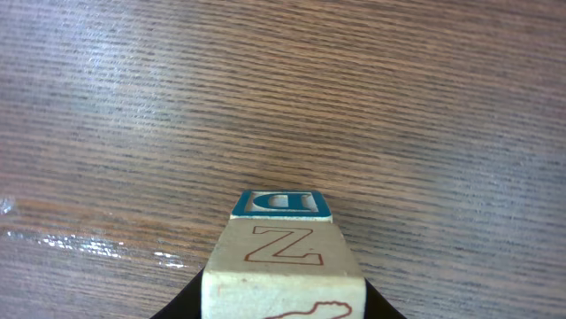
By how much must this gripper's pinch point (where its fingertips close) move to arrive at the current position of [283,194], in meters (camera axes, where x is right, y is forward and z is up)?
(0.001, 0.010, 0.022)

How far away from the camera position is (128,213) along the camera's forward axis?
0.115 metres

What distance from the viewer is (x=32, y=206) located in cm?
11.5

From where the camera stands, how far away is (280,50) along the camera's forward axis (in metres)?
0.105

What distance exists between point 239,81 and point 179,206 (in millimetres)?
54

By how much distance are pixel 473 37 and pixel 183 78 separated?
107 millimetres

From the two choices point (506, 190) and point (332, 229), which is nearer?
point (332, 229)

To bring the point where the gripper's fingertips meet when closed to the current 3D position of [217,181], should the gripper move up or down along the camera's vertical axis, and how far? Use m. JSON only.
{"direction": "up", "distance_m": 0.026}

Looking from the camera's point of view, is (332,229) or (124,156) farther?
(124,156)

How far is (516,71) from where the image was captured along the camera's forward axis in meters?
0.103

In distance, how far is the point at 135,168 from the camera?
0.368 ft

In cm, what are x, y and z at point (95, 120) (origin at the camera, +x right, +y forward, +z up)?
(-7.1, 11.0, 1.5)

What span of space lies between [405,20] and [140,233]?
0.426 feet

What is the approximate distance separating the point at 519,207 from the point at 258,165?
0.102m

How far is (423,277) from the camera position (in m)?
0.115

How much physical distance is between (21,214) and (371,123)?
145mm

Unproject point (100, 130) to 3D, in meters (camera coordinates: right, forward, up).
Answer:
(-0.070, 0.111, 0.011)

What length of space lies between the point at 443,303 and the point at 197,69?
13.4 cm

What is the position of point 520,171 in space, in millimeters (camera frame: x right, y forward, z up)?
(91, 108, -5)

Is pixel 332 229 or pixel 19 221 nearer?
pixel 332 229

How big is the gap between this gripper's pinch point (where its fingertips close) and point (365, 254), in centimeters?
3.9

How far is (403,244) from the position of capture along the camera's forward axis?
4.45 inches

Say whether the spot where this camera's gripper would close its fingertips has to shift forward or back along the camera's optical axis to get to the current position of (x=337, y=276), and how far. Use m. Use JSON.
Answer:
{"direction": "back", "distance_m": 0.039}

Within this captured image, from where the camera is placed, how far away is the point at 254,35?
0.342 ft

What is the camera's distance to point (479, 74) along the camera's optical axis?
104 millimetres
